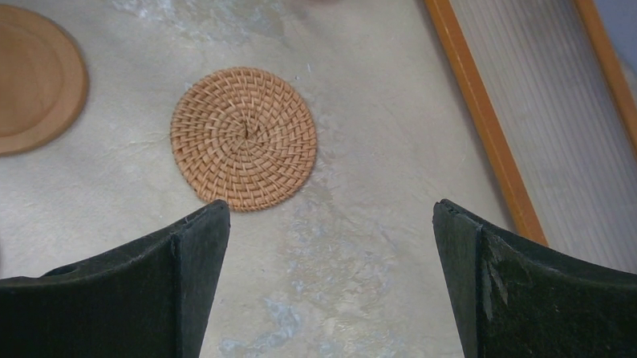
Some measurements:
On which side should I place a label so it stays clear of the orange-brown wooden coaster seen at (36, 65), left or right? Right.
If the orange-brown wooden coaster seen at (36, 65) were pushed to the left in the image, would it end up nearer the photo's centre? No.
